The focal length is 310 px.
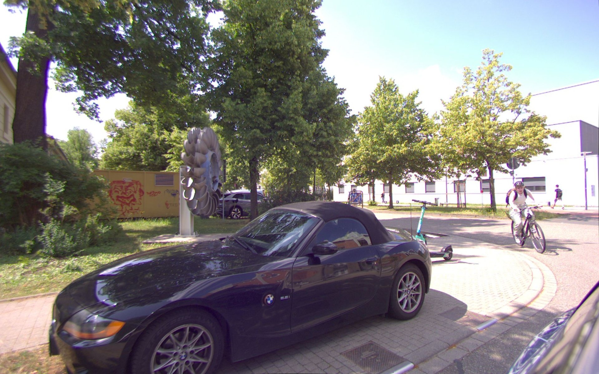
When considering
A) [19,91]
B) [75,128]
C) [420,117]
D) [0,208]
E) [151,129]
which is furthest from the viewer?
[75,128]

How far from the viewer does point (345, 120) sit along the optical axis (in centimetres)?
1061

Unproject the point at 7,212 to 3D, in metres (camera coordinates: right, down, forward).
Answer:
(-6.34, 0.61, 6.82)

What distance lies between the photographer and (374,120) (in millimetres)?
23901

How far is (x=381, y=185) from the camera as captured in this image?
4831 centimetres

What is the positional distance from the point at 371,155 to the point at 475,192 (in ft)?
73.0

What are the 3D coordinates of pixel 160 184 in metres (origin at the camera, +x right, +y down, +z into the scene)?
(-7.58, 0.03, 17.38)

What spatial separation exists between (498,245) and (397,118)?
52.6ft

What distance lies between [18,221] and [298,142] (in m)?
7.90

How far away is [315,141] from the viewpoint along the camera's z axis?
10.7 meters

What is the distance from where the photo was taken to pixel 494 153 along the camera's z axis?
60.5 feet

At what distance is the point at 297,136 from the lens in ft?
32.6

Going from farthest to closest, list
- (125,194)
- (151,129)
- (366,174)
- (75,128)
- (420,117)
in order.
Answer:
(75,128)
(366,174)
(151,129)
(420,117)
(125,194)

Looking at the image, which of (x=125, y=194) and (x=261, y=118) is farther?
(x=125, y=194)

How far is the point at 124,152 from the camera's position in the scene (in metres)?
27.0

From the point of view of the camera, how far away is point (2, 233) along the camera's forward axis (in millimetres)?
7865

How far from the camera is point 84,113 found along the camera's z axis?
56.3 ft

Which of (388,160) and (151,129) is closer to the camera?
(388,160)

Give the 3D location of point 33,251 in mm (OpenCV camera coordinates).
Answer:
(-5839, 1458, 6905)

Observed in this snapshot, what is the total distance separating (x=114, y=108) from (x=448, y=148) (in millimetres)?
28008

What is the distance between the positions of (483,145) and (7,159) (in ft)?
69.4

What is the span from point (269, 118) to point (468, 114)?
11.9 m

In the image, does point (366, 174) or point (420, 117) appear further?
point (366, 174)
